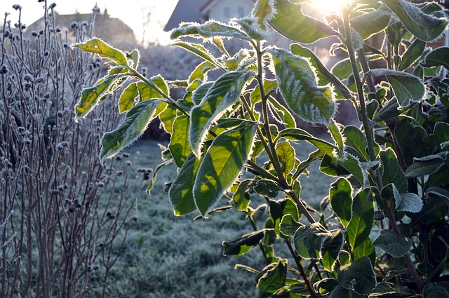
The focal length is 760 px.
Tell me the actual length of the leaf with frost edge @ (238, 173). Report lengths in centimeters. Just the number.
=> 13.2
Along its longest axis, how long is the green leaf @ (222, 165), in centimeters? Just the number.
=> 13.1
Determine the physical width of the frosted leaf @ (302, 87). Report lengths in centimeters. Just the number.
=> 4.8
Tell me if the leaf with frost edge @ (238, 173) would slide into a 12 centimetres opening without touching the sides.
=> Yes.
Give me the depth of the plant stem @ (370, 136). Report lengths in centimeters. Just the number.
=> 115.9
